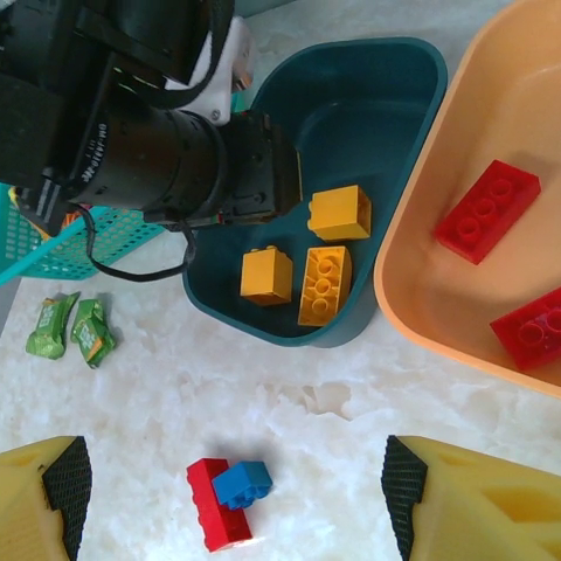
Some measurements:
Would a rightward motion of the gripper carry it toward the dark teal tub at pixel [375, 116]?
Yes
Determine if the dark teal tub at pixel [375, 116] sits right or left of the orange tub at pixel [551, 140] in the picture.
Left
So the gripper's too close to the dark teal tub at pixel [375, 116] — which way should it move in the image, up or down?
Down
